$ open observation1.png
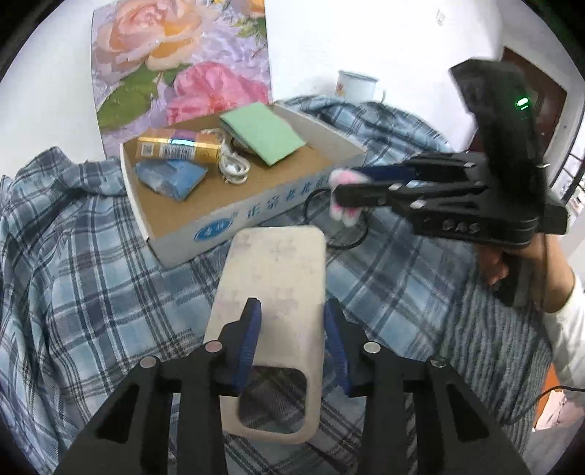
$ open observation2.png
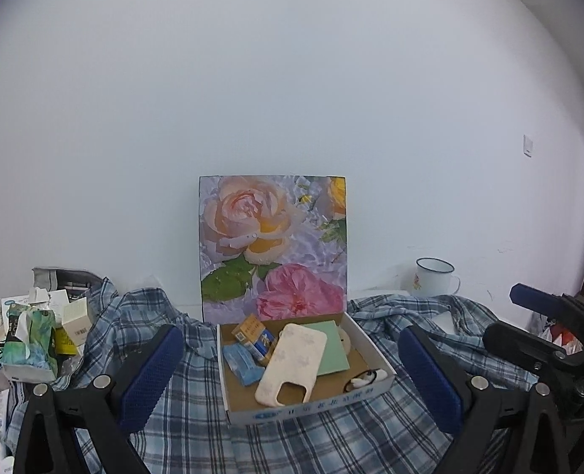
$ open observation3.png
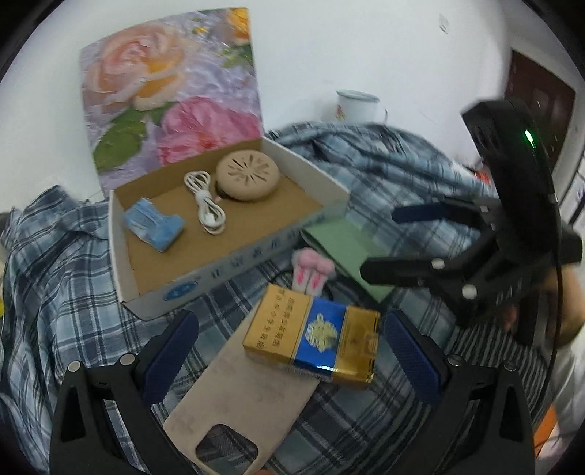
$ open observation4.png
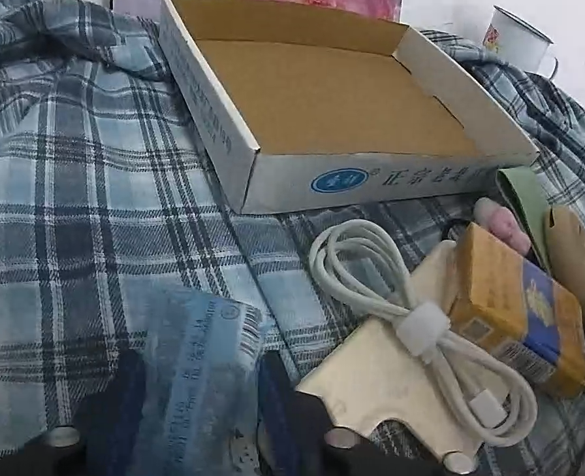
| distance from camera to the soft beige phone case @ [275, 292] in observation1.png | 12 cm |
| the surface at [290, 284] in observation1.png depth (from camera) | 13 cm |
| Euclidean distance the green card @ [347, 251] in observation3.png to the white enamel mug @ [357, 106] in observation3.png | 40 cm |
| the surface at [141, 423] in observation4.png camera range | 9 cm |
